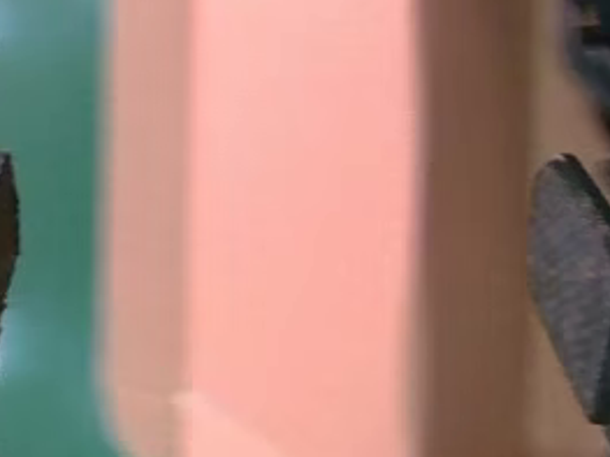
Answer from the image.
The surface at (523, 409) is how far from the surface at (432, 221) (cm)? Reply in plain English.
~7.0 cm
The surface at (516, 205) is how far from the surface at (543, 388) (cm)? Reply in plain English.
~6.0 cm
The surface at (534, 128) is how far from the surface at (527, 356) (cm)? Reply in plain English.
~7.4 cm
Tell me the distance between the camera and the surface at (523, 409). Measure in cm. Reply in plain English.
It's about 34.1 cm away.
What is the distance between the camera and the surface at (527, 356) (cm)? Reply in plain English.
34.1 cm.
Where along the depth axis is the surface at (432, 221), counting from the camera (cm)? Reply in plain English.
The depth is 32.6 cm.
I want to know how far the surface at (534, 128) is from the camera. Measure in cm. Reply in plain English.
It's 33.4 cm away.
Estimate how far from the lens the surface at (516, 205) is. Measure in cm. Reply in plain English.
Roughly 33.5 cm from the viewpoint.
